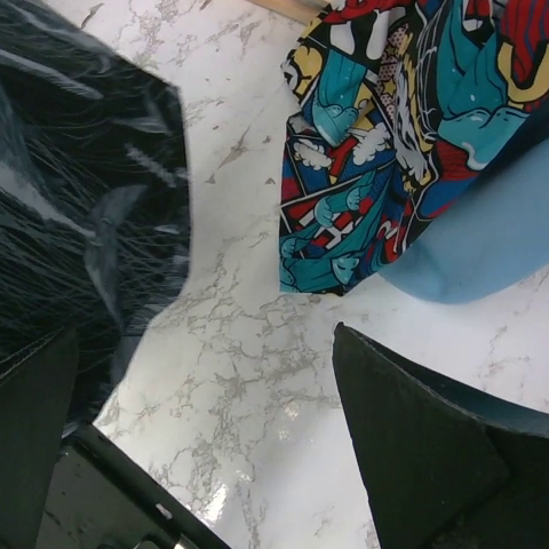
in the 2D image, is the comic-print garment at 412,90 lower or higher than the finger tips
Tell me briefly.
In the 2D image, the comic-print garment at 412,90 appears higher than the finger tips.

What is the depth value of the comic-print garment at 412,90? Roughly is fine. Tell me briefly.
270 mm or so.

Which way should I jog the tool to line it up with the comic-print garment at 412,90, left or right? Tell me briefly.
Right, that's it.

